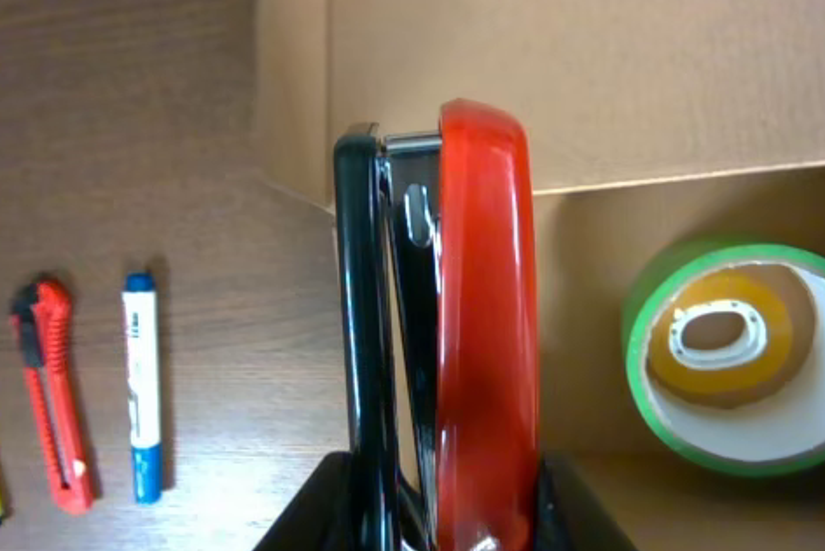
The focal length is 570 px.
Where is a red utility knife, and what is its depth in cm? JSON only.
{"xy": [39, 305], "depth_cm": 32.8}
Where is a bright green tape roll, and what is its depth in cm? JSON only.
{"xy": [824, 408], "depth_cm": 21.6}
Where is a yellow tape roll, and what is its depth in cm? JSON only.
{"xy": [731, 387], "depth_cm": 24.8}
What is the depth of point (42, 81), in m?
0.313
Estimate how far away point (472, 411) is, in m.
0.078
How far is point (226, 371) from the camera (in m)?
0.320
